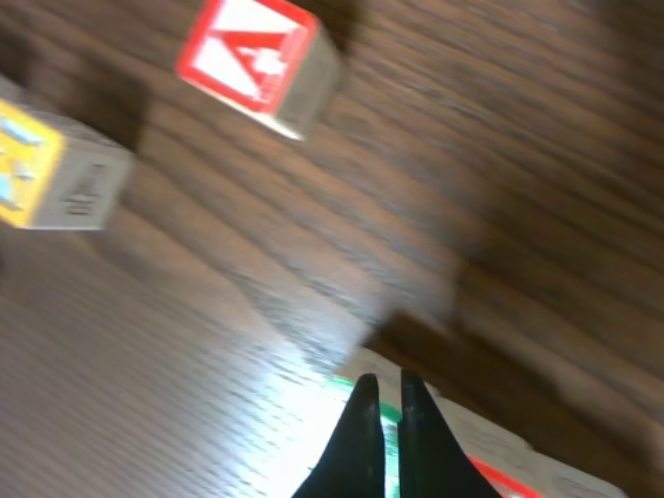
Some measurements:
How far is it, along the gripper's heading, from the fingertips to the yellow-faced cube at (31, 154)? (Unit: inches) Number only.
2.1

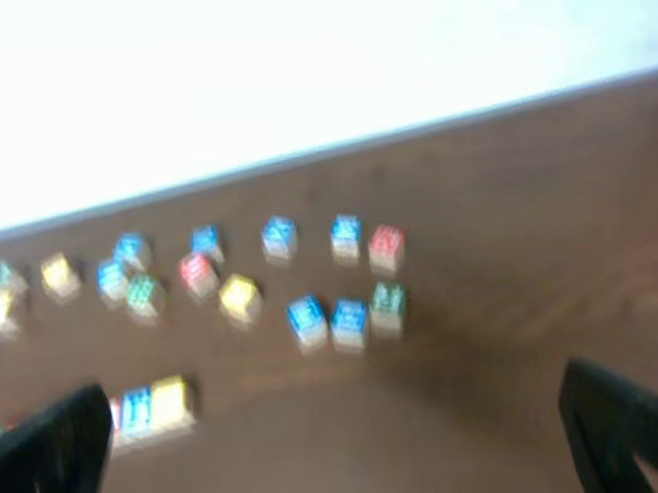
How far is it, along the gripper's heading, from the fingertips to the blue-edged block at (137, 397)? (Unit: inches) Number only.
9.6

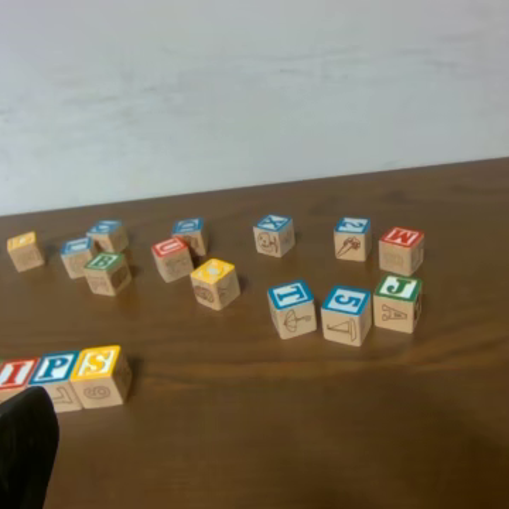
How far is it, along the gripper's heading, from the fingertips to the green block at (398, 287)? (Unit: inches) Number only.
9.1

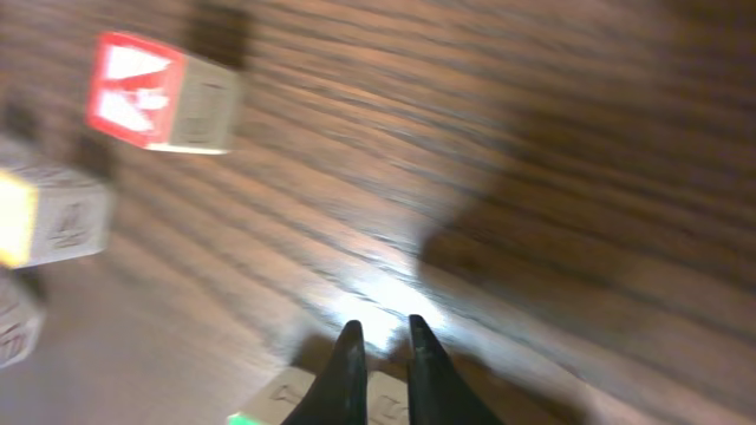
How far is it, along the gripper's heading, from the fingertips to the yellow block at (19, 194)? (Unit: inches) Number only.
2.0

